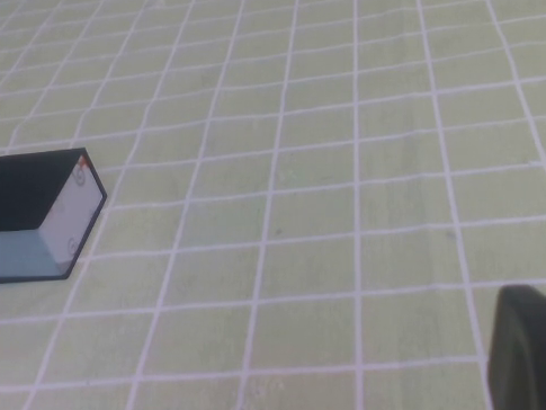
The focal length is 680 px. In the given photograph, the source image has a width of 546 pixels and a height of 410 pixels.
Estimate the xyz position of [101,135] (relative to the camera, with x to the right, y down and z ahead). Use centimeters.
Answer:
(-11.3, -4.6, 45.5)

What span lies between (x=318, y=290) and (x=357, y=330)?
0.101ft

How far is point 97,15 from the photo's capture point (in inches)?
24.37

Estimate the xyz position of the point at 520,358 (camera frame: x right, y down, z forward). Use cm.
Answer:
(3.6, 2.3, 10.0)

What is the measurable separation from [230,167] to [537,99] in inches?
7.01

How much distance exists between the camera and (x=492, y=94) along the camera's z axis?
15.66 inches

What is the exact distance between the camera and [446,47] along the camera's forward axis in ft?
1.469

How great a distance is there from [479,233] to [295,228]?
0.090 m

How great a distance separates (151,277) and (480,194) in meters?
0.169

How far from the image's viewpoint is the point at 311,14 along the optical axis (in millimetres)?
527

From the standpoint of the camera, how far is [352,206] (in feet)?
1.150

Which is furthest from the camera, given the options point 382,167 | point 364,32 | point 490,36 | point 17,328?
point 364,32

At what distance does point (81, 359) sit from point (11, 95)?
28.7 centimetres

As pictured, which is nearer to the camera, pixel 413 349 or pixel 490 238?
pixel 413 349

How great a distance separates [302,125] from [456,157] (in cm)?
9.9

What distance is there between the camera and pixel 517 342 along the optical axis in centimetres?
10.3

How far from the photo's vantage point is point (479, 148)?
1.193 feet

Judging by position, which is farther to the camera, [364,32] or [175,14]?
[175,14]

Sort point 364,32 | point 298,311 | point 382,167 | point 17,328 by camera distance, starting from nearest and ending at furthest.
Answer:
1. point 298,311
2. point 17,328
3. point 382,167
4. point 364,32

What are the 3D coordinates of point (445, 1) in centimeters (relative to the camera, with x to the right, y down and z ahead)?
(12.4, -14.7, 49.5)

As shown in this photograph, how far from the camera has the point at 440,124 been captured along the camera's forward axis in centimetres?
38.6

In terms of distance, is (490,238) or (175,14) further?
(175,14)

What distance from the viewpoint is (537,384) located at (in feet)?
0.277
